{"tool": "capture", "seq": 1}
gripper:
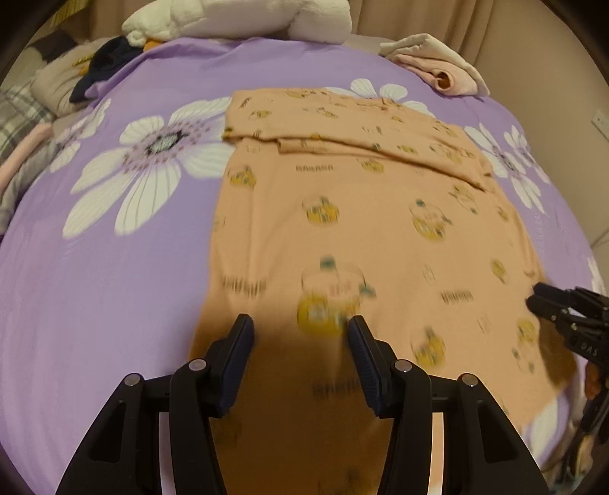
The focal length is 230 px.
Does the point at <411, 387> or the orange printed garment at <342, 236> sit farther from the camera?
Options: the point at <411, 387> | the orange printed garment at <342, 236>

the orange printed garment at <342, 236>

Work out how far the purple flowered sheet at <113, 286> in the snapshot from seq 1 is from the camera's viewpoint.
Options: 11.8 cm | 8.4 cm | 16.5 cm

11.8 cm

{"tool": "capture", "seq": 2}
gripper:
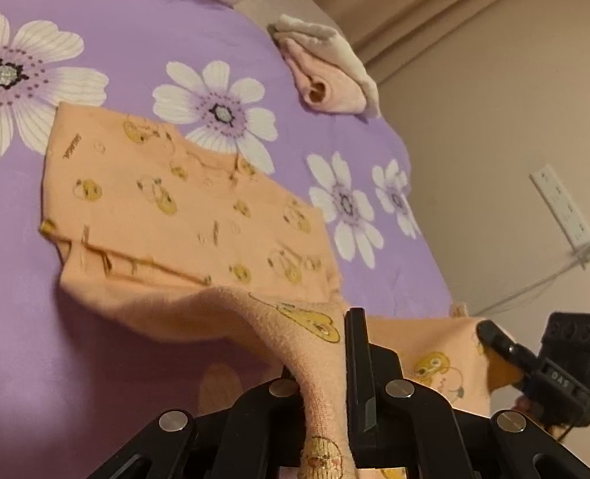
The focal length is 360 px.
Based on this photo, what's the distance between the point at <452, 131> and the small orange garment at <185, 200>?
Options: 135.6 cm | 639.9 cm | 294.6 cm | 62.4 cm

135.6 cm

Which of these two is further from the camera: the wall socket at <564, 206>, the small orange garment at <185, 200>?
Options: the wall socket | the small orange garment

the wall socket

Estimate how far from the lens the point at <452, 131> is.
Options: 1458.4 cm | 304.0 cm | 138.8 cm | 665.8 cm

138.8 cm

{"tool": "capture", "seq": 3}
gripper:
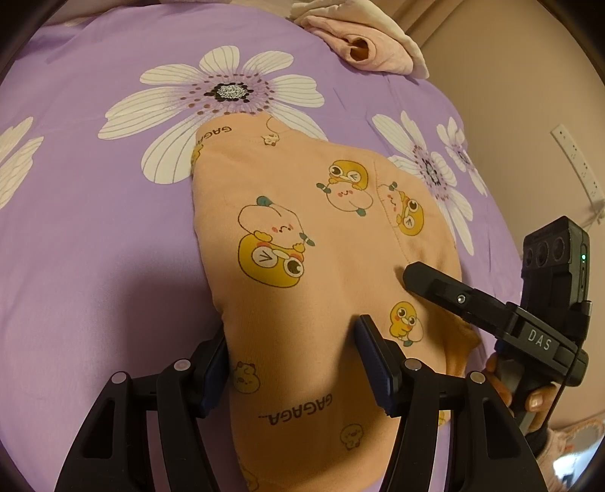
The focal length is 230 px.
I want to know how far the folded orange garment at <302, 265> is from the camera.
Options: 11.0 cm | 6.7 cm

11.0 cm

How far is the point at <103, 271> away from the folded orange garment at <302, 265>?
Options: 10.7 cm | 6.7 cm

10.7 cm

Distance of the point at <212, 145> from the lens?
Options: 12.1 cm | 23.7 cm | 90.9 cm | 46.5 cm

12.1 cm

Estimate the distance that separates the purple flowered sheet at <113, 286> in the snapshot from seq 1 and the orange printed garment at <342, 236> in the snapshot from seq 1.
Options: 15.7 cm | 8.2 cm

15.7 cm

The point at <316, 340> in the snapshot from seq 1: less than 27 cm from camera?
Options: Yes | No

Yes

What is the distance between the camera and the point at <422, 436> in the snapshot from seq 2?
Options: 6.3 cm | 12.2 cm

6.3 cm

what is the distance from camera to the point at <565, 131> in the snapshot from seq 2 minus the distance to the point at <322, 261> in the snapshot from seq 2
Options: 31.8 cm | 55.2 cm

55.2 cm

